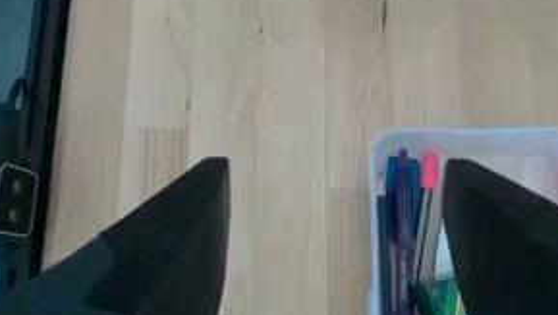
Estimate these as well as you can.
Question: The spot at (87, 192) or the spot at (456, 246): which one is nearer the camera? Format: JSON
Answer: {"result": "spot at (456, 246)"}

Question: How far is the spot at (269, 128) from where the picture was taken (centimetres)? Format: JSON
Answer: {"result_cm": 43.1}

Question: What depth does the camera see the spot at (64, 99) at (centimetres)? Format: JSON
Answer: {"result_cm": 45.0}

Question: what depth is the spot at (433, 153) at
[centimetres] Format: JSON
Answer: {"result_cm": 40.5}

Question: Estimate depth: the spot at (385, 302). [centimetres] Format: JSON
Answer: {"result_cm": 38.6}

